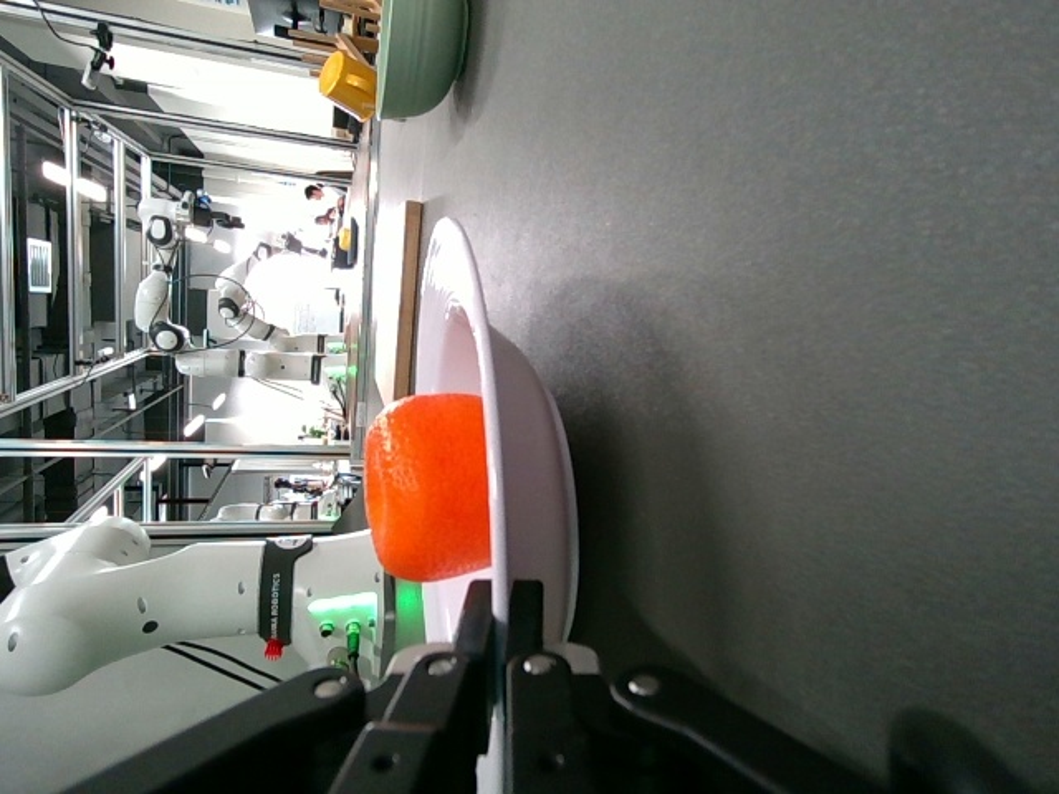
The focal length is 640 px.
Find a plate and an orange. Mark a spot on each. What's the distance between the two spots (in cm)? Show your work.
Plate: pixel (490, 371), depth ≈ 15.7 cm
Orange: pixel (424, 445), depth ≈ 20.5 cm
Difference in the image plane ≈ 3.3 cm
Depth difference = 20.5 - 15.7 = 4.8 cm
Total distance = sqrt(difference in the image plane^2 + depth difference^2) = sqrt(3.3^2 + 4.8^2) = 5.8 cm
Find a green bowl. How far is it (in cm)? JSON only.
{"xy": [421, 32], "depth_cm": 43.0}
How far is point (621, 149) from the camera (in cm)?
20.1
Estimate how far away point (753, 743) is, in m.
0.095
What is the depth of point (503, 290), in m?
0.330
